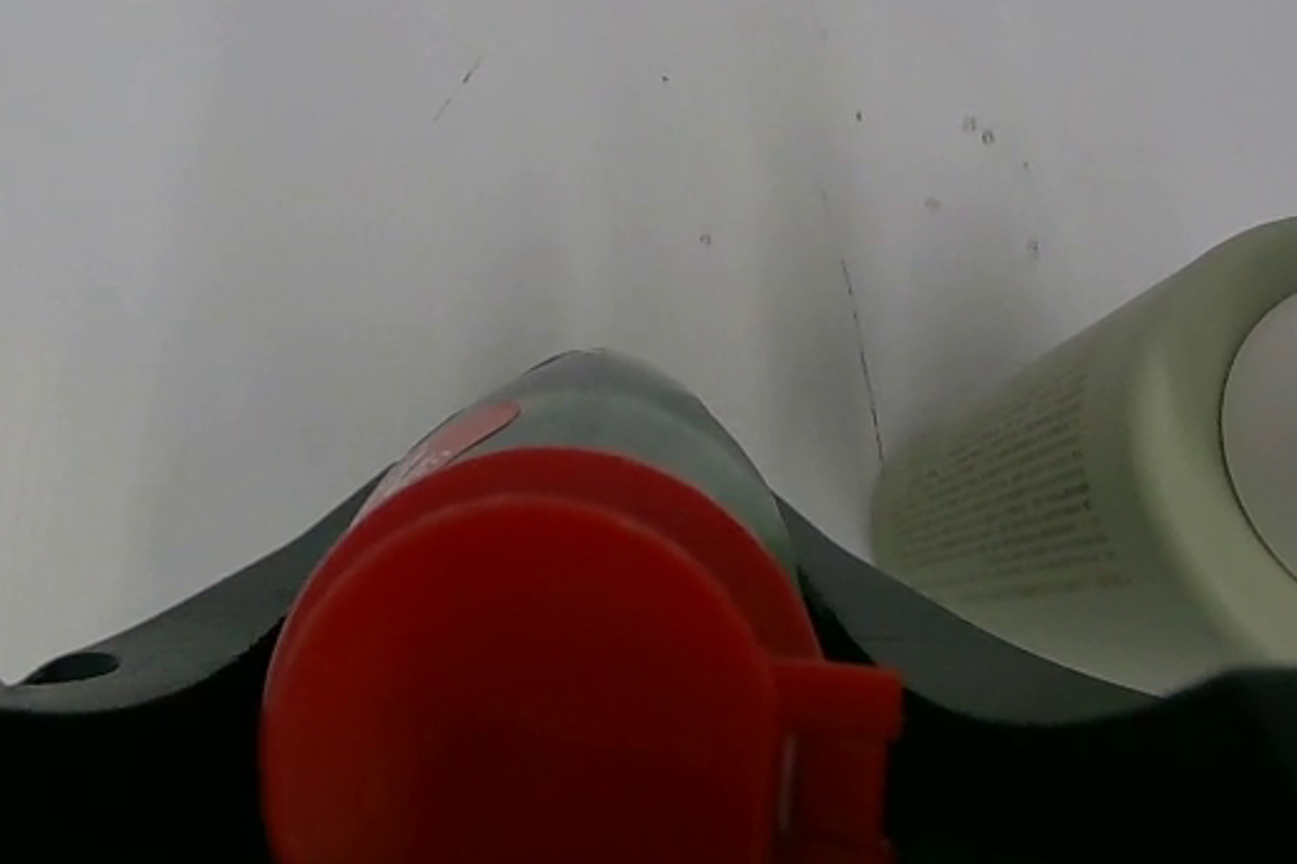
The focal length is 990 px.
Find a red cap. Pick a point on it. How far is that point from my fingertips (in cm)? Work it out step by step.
Where the fingertips would meet: pixel (572, 485), depth: about 14.9 cm
Red cap: pixel (545, 754), depth: about 6.2 cm
Ahead = object depth - fingertip depth = 6.2 - 14.9 = -8.7 cm
Right of the fingertips: about -0.1 cm
Down from the fingertips: about 0.7 cm
Total distance = sqrt(ahead^2 + right^2 + down^2) = sqrt((-8.7)^2 + (-0.1)^2 + 0.7^2) = 8.7 cm
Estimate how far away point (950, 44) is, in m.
0.264
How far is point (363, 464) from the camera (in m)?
0.235
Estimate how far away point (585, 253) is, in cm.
24.9
